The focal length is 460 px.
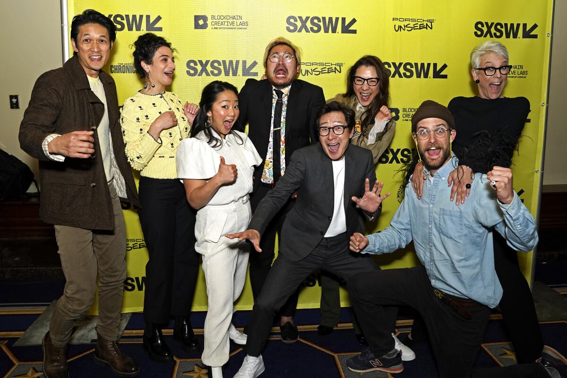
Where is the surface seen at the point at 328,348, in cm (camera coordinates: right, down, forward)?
(30, 105, 301)

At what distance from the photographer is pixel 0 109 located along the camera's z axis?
14.7 ft

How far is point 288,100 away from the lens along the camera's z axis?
2955 mm

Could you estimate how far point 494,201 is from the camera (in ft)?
7.06

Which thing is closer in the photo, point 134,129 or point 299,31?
point 134,129

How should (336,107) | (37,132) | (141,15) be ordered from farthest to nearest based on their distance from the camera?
1. (141,15)
2. (336,107)
3. (37,132)

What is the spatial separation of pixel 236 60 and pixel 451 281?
7.03ft

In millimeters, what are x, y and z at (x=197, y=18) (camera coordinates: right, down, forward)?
(-614, -1220, 3285)

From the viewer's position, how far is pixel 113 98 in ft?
8.67

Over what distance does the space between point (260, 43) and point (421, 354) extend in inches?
94.6

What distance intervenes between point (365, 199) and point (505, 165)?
75cm

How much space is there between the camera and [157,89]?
108 inches

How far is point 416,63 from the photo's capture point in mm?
3510

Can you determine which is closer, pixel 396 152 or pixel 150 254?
pixel 150 254

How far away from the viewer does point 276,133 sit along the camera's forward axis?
9.75 feet

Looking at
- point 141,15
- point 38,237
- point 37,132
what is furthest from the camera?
point 38,237

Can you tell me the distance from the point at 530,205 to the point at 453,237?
1821 mm

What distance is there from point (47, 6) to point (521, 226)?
4462 millimetres

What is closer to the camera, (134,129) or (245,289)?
(134,129)

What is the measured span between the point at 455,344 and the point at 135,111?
211cm

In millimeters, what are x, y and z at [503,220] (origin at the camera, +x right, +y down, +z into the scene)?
(1012, 147, 2111)

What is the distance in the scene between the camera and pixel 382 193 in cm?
364

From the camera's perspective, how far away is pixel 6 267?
4.17 meters
